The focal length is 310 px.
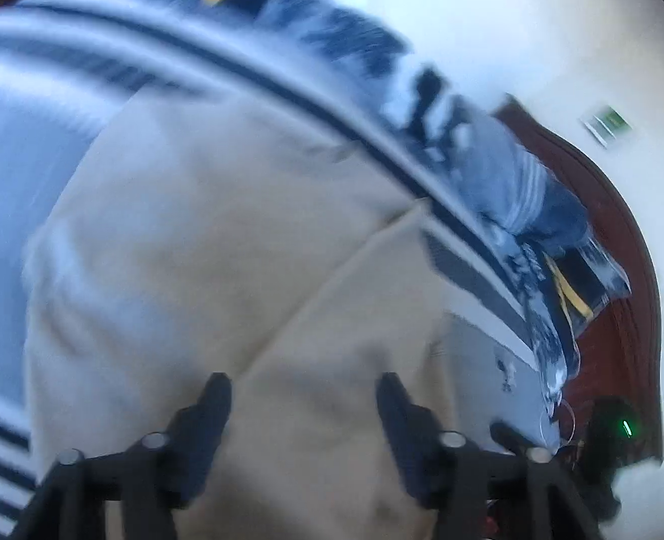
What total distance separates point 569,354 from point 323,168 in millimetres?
976

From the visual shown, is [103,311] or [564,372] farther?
[564,372]

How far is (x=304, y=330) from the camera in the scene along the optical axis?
25.4cm

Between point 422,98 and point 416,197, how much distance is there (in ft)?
1.346

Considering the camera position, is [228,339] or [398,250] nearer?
[228,339]

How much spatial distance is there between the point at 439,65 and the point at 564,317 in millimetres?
1581

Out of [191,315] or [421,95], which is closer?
[191,315]

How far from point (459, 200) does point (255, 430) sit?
83.7 centimetres

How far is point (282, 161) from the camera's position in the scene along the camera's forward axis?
33.9cm

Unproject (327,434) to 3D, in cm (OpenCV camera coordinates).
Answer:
(-0.2, 12.9, 22.2)

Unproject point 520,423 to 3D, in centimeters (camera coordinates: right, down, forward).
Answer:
(44.3, 33.5, 55.2)

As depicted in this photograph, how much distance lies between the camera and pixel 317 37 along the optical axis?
671 mm

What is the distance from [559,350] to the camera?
2.530ft

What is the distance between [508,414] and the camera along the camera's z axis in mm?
517

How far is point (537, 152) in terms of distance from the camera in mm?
1480

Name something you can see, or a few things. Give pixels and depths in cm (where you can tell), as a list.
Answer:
- beige garment [229, 261]: 23.9 cm
- white wall [561, 35]

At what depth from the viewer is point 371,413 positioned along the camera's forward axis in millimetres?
260

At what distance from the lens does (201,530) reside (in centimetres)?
12.8
